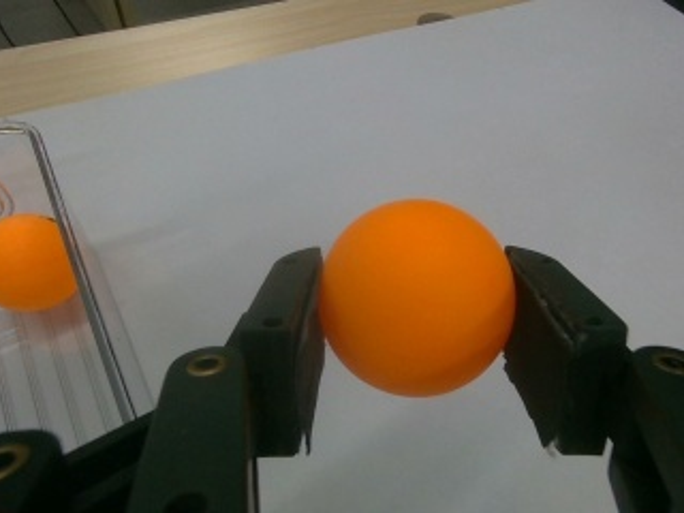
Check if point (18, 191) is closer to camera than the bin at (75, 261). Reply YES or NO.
NO
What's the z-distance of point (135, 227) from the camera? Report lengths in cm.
About 24.2 centimeters
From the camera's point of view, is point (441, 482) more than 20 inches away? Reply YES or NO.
NO
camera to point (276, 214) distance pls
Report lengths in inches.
About 10.1 inches
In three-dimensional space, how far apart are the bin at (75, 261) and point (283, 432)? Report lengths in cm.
About 10.6 centimeters
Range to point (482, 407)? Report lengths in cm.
About 20.9 centimeters
